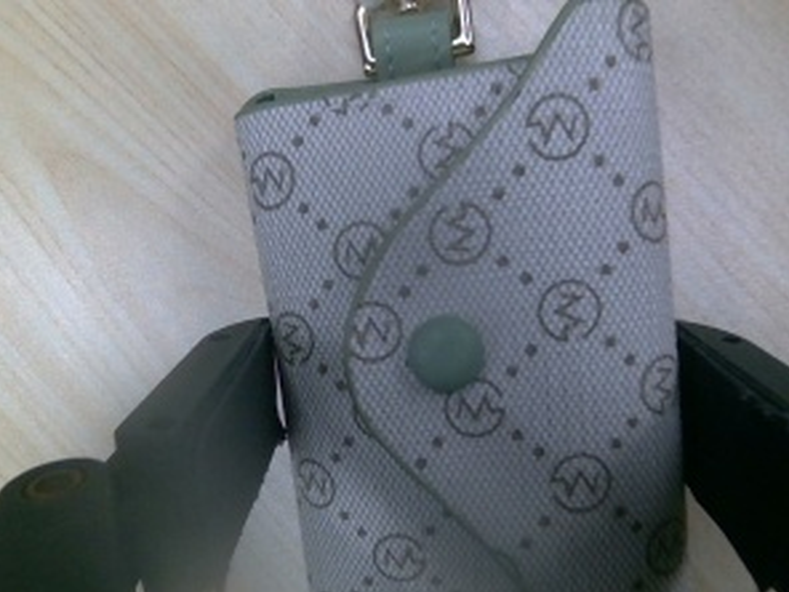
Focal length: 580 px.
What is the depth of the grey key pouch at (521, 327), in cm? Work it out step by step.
Actual size ≈ 5.8 cm
Endpoints: (279, 347), (672, 315)
Size in the image = sqrt((672 - 279)^2 + (347 - 315)^2) = 394 px
Depth = focal length * actual size / size in the image = 580 * 5.8 / 394 = 8.5 cm
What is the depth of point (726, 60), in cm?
9.4
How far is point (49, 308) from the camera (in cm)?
12.0
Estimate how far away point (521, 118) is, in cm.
7.5
